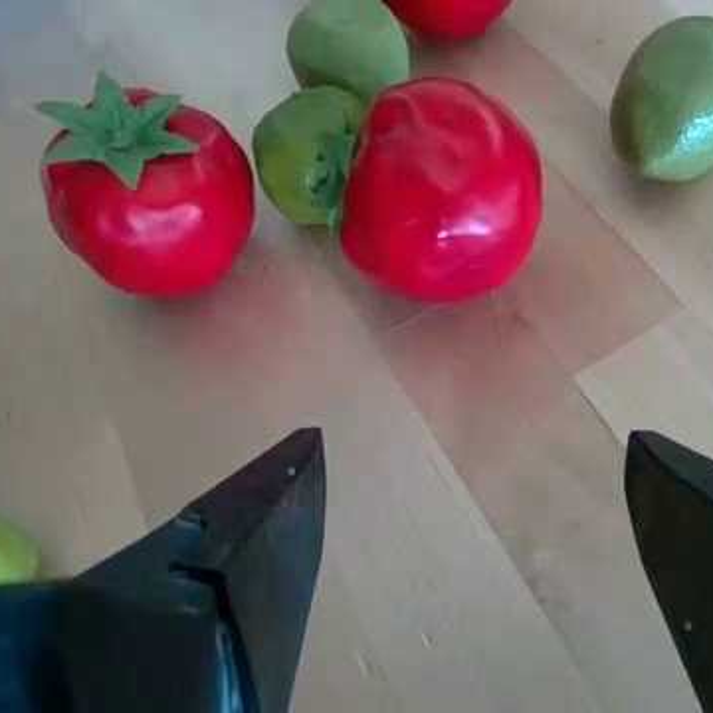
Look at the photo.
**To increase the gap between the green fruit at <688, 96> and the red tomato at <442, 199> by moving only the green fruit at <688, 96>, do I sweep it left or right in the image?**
right

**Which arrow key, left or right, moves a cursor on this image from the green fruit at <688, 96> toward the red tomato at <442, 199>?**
left

